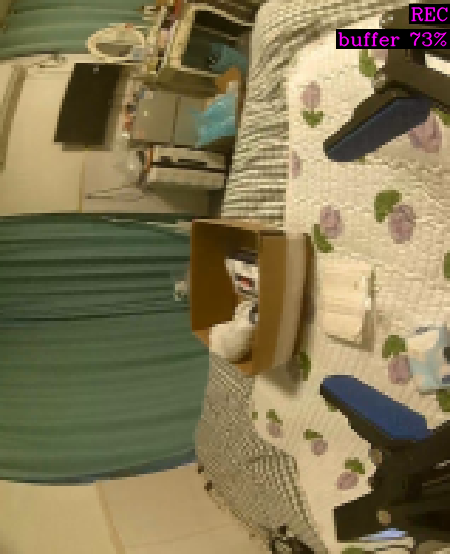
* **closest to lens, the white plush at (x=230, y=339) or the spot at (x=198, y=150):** the white plush at (x=230, y=339)
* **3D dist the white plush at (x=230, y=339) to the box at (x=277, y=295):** 10.3 centimeters
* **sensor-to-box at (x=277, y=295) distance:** 33.8 centimeters
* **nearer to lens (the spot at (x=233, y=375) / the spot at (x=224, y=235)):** the spot at (x=224, y=235)
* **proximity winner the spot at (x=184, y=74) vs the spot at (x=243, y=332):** the spot at (x=243, y=332)
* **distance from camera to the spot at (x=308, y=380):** 39.1 centimeters
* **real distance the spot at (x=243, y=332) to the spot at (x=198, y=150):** 160.9 centimeters
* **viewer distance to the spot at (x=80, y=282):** 198.1 centimeters
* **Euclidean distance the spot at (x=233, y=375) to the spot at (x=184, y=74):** 193.7 centimeters
